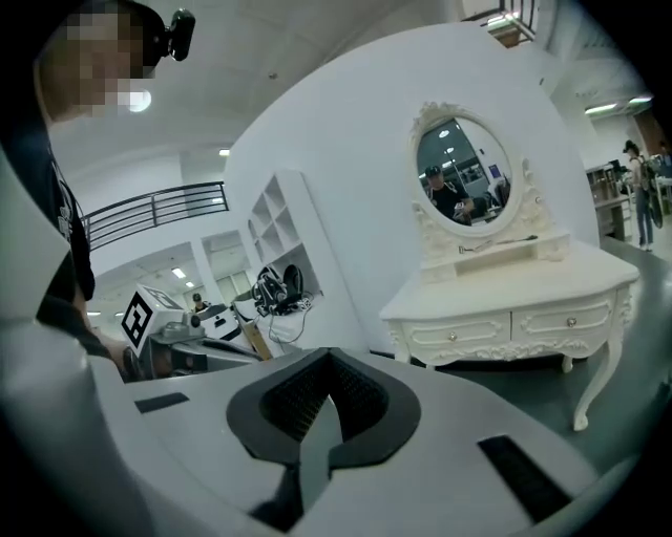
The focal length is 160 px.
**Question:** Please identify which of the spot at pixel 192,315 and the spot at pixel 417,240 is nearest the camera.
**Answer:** the spot at pixel 192,315

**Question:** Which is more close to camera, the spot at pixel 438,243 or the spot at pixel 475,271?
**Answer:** the spot at pixel 475,271

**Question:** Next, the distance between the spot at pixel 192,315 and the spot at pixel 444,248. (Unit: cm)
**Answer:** about 91.4 cm

